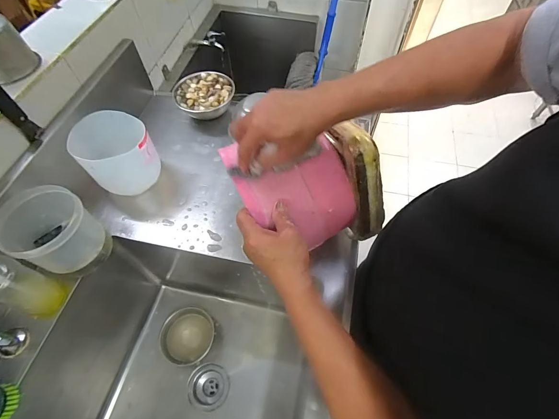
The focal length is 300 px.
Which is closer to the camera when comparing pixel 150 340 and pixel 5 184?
pixel 5 184

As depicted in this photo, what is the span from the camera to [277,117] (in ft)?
1.265

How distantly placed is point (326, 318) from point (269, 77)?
4.360 feet

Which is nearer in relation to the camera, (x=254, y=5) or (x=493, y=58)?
(x=493, y=58)

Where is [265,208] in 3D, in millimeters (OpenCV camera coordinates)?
(-21, -2, 453)

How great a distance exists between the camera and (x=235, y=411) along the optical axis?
829mm

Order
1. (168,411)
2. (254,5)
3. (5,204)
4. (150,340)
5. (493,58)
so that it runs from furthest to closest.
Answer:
(254,5)
(150,340)
(168,411)
(5,204)
(493,58)

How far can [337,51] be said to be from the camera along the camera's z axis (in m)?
1.373

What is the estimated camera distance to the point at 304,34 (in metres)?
1.313

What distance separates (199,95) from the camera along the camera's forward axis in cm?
84.3

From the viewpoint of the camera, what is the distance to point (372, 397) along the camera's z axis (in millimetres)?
326

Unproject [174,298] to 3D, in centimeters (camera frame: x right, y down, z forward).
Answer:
(-36.0, 30.6, 104.2)

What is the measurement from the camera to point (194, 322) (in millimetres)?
910

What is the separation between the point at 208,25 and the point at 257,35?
0.210 m

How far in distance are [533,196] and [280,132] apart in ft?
0.880

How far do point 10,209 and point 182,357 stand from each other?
54.9cm

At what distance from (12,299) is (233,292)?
0.534 m

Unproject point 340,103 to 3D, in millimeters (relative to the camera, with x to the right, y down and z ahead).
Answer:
(78, -135, 376)

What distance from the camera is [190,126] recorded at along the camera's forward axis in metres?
0.888

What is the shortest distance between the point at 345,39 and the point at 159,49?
79.2 centimetres

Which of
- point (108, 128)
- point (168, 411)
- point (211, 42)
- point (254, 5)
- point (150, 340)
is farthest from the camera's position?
point (254, 5)

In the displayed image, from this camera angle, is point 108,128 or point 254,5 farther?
point 254,5

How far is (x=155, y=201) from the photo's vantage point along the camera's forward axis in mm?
754
